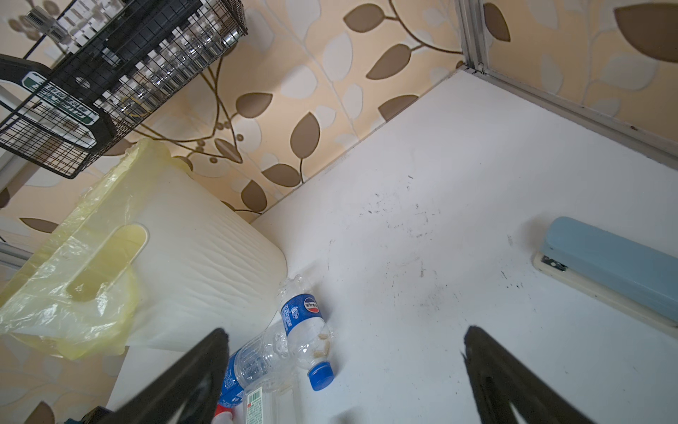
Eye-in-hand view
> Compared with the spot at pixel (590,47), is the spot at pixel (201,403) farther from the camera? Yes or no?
No.
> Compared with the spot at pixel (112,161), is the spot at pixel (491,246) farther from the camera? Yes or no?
No.
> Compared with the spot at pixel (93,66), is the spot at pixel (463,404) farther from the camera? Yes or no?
No.
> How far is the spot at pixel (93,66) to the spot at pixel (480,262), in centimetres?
54.2 centimeters.
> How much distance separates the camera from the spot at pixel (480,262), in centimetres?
30.7 centimeters.
